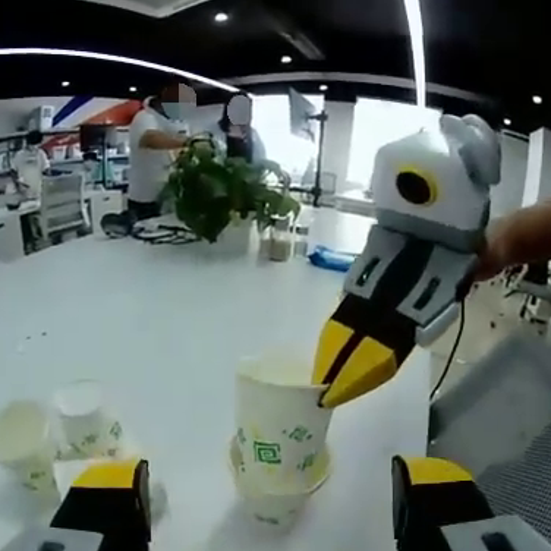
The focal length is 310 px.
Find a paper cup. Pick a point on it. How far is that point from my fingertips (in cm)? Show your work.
Where the fingertips would meet: at (262, 434), depth ≈ 12.4 cm
Paper cup: at (282, 418), depth ≈ 17.0 cm
Forward = object depth − fingertip depth = 17.0 − 12.4 = 4.6 cm
Right of the fingertips ≈ 1.0 cm
Down from the fingertips ≈ 0.8 cm
Total distance = √(forward² + right² + down²) = √(4.6² + 1.0² + 0.8²) = 4.8 cm
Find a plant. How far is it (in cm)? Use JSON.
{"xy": [210, 188], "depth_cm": 71.7}
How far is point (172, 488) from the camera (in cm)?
25.1
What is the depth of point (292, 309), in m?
0.603
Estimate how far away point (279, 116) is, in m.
4.902
